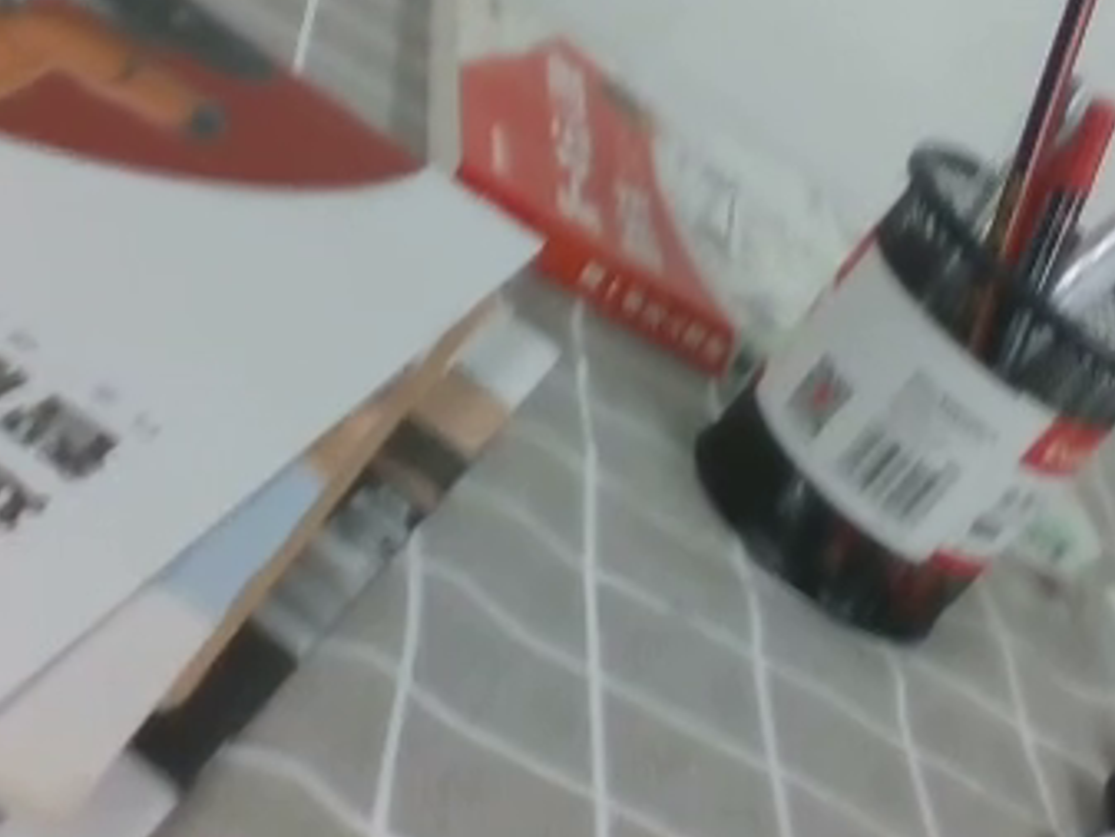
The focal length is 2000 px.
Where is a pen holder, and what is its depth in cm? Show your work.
Position in the image: (885, 461)
Endpoints: (794, 585), (1030, 292)
Size in pixels = sqrt((1030 - 794)**2 + (585 - 292)**2) = 376 px
True size ~ 9.5 cm
Depth = focal length * true size / size in pixels = 2000 * 9.5 / 376 = 50.5 cm
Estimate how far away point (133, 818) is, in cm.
30.6
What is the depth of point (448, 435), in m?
0.453
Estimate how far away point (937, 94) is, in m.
0.782
